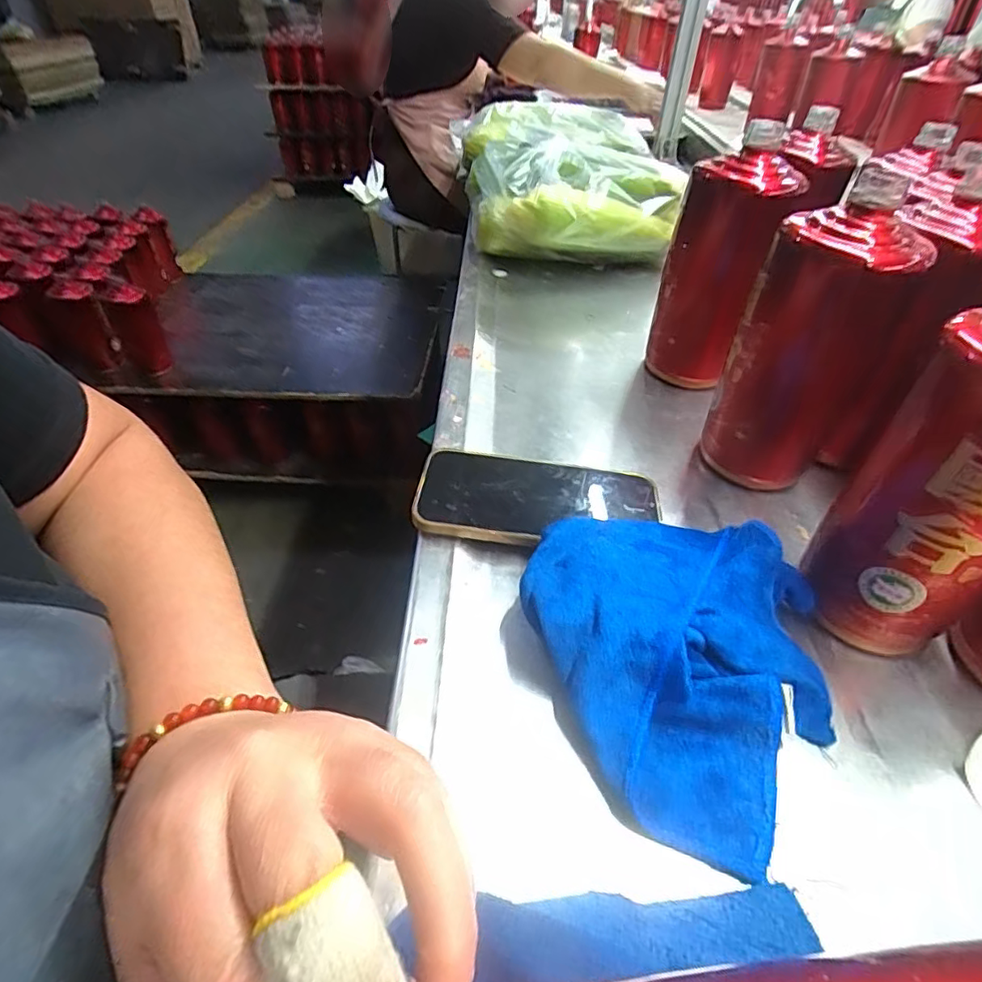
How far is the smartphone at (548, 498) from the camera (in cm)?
37.8
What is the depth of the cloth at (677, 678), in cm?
28.1
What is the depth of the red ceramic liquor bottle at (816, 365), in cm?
37.8
